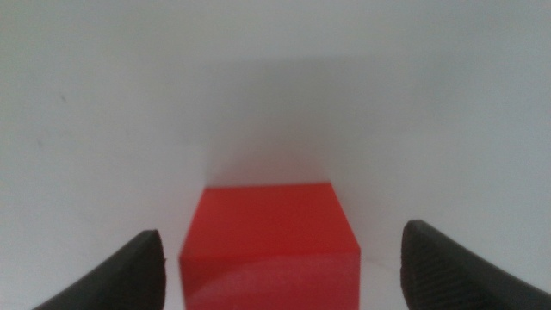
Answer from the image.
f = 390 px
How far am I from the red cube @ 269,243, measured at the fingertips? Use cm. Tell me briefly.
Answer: Distance from the claw tips to the red cube @ 269,243 is estimated at 0.9 cm.
